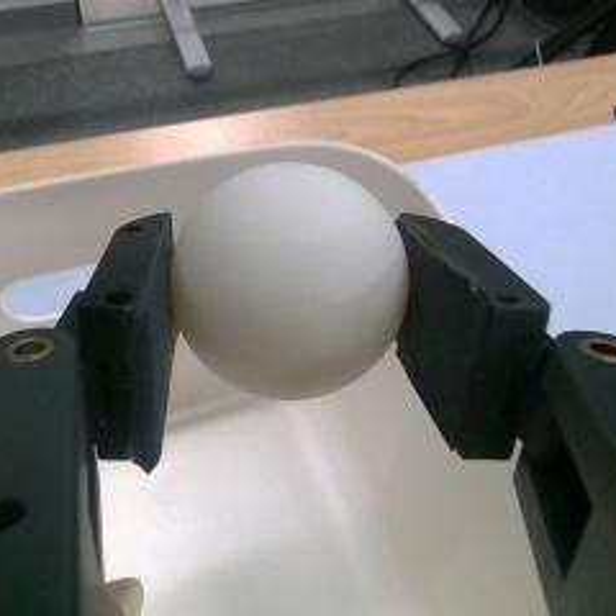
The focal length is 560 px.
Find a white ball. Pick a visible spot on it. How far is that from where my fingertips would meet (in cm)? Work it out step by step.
Where the fingertips would meet: pixel (273, 283), depth ≈ 10.8 cm
White ball: pixel (288, 281), depth ≈ 9.9 cm
Ahead = object depth - fingertip depth = 9.9 - 10.8 = -0.9 cm
Right of the fingertips ≈ 0.2 cm
Down from the fingertips ≈ 0.0 cm
Straight-line distance = √(ahead² + right² + down²) = √((-0.9)² + 0.2² + 0.0²) = 0.9 cm
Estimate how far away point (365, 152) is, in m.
0.168
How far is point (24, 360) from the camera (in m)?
0.074
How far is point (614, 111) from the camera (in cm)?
47.8
